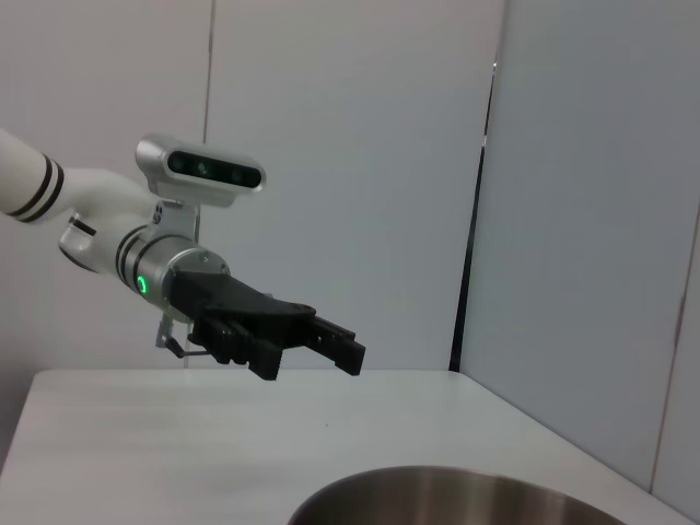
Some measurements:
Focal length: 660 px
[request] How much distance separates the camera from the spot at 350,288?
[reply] approx. 980 mm
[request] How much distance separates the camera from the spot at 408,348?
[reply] approx. 1034 mm
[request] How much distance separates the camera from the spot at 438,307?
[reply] approx. 1038 mm
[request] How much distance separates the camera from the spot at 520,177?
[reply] approx. 923 mm
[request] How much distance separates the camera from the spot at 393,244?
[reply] approx. 991 mm
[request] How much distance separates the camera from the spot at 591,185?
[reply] approx. 789 mm
